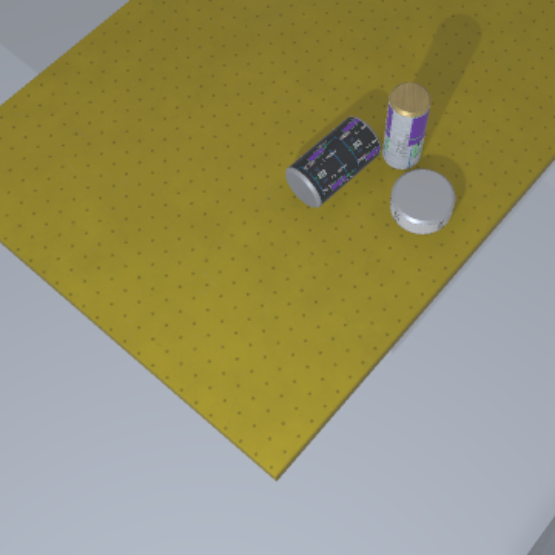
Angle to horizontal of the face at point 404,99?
About 1 deg
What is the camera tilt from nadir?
About 24 deg
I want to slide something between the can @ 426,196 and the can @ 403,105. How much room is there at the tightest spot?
About 0.018 m
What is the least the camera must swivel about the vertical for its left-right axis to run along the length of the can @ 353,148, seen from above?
About 44 deg
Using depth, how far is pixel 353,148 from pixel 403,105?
About 0.095 m
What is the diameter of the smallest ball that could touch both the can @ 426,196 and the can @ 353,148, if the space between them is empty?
About 0.044 m
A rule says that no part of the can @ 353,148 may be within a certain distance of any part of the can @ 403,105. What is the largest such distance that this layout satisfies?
About 0.006 m
